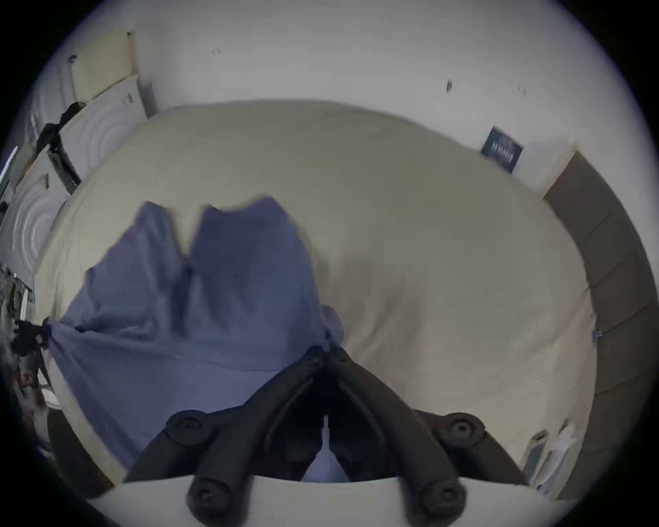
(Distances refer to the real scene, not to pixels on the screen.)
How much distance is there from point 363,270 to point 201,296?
0.179m

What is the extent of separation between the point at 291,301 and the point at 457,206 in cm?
31.5

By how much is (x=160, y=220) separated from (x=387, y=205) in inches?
12.88

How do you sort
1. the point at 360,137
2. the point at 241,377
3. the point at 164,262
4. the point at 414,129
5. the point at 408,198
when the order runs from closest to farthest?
the point at 241,377 → the point at 164,262 → the point at 408,198 → the point at 360,137 → the point at 414,129

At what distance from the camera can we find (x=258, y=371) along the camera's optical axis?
0.151m

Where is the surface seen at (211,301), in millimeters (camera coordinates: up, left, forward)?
(-40, 123, 178)

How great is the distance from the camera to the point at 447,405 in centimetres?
14.2

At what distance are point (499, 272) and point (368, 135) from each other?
399 mm

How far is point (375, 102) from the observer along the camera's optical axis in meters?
0.554

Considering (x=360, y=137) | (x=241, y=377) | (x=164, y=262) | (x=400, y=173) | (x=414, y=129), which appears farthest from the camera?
(x=414, y=129)

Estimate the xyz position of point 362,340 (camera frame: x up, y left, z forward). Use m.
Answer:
(-0.072, -0.031, 0.173)

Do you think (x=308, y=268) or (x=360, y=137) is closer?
(x=308, y=268)

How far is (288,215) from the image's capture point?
236 mm

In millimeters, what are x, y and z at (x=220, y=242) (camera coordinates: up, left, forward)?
(26, 129, 208)

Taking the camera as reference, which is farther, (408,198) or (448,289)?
(408,198)

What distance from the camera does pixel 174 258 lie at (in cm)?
18.3

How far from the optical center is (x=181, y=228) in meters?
0.204

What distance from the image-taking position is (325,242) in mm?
221

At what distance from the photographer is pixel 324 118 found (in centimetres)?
43.8

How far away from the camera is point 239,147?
1.059 ft

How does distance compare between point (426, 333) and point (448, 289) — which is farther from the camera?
point (448, 289)

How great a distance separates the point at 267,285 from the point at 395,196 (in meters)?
0.223

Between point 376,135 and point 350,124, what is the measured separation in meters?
0.083
